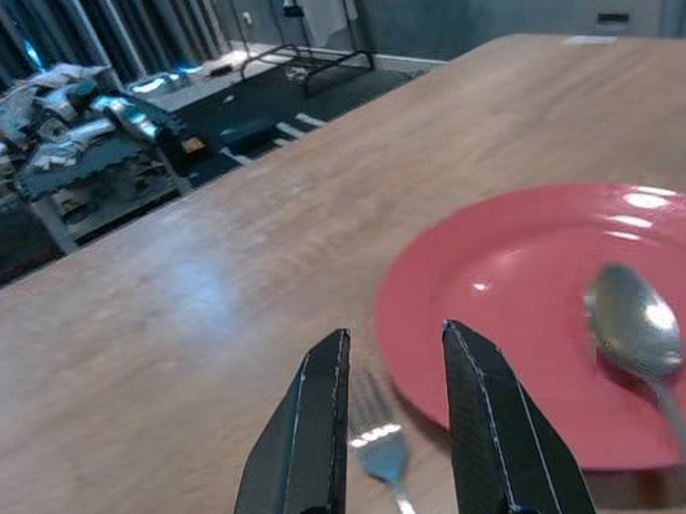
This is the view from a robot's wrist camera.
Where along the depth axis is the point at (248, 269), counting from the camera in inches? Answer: 16.2
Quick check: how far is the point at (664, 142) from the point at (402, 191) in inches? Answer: 8.0
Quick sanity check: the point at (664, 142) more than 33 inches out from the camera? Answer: No.
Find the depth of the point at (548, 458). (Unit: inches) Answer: 2.8
